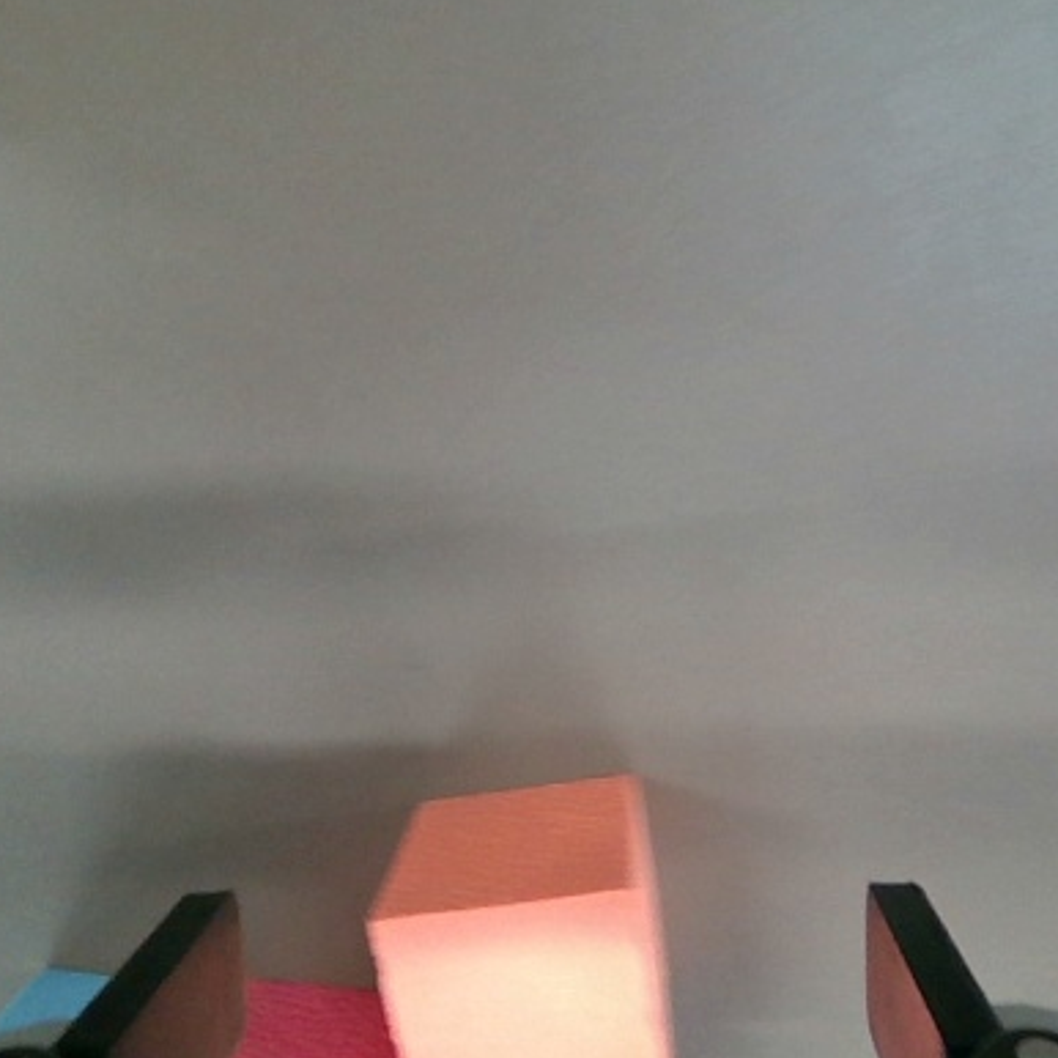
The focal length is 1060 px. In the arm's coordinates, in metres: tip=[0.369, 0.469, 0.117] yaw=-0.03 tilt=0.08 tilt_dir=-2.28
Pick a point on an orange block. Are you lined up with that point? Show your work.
Orange block: at (524, 955)
Where the gripper would land: (602, 668)
Gap right in the image ~ -0.014 m
Gap up in the image ~ -0.044 m
Image right, in the arm's axes = (cos(yaw), sin(yaw)) = (cos(-0.03), sin(-0.03)) = (1.000, -0.030)
Image up, in the arm's axes = (-sin(yaw), cos(yaw)) = (0.030, 1.000)
Move = gap right * image right + gap up * image up = -0.014 * (1.000, -0.030) + (-0.044) * (0.030, 1.000) = (-0.015, -0.044) m
Target = tip + move = (0.369, 0.469) + (-0.015, -0.044) = (0.354, 0.425) m
Distance to move = sqrt((-0.015)**2 + (-0.044)**2) = 0.046 m
Lined up (within 0.02 m)? 0.046 >= 0.02, so no
